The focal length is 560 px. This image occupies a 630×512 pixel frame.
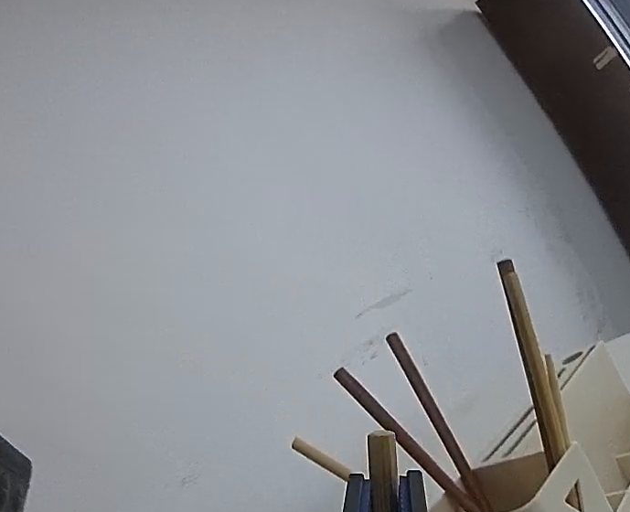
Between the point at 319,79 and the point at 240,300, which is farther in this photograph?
the point at 319,79

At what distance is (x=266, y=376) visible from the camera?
106.5 centimetres

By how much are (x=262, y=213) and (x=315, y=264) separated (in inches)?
6.37

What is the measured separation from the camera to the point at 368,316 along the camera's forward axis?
1.262 metres

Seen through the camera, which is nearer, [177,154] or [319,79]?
[177,154]

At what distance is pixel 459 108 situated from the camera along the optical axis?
1863mm

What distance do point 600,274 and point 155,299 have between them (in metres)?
1.650

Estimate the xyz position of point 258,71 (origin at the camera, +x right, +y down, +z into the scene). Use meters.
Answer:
(-0.158, -0.489, 1.431)

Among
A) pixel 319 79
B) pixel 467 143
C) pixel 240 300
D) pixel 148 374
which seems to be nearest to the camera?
pixel 148 374

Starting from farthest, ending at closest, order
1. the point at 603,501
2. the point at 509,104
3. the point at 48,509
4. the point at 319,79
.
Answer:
the point at 509,104 → the point at 319,79 → the point at 48,509 → the point at 603,501

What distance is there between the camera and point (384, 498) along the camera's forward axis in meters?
0.111

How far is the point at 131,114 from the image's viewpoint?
117.4cm

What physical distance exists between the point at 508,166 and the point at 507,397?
1132 millimetres

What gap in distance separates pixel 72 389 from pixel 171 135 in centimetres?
58.9

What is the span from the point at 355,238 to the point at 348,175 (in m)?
0.184

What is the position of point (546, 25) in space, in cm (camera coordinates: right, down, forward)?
(91.8, -101.5, 209.5)

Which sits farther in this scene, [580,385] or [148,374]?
[148,374]

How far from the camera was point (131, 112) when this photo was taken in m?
1.177

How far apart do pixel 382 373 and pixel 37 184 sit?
32.68 inches

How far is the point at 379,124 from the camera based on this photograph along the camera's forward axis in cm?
159.2

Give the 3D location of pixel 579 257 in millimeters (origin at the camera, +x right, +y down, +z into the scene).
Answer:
(953, -20, 1895)

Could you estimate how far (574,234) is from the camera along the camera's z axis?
1.944m

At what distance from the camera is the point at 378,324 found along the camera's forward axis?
126.3cm
